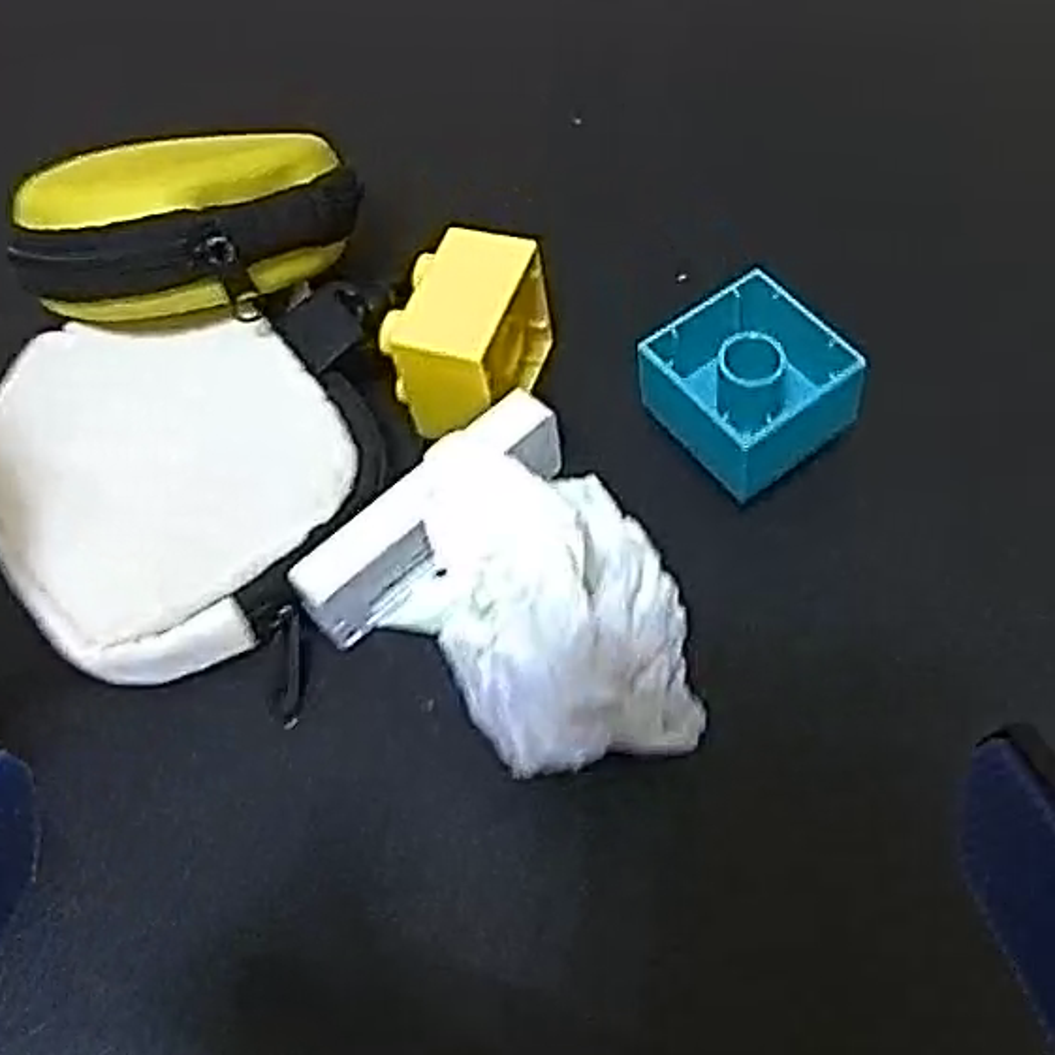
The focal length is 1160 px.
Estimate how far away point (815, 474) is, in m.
0.223
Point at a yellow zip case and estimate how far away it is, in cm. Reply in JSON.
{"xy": [188, 228], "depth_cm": 21.7}
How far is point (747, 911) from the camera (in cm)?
17.6
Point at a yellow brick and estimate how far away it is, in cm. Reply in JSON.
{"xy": [471, 322], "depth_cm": 21.7}
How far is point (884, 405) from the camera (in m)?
0.231
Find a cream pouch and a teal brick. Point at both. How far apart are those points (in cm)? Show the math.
Cream pouch: at (160, 510), depth ≈ 21.7 cm
Teal brick: at (753, 378), depth ≈ 22.3 cm
Gap across the image ≈ 11.8 cm
Depth gap = 22.3 − 21.7 = 0.6 cm
Distance = √(gap across the image² + depth gap²) = √(11.8² + 0.6²) = 11.8 cm
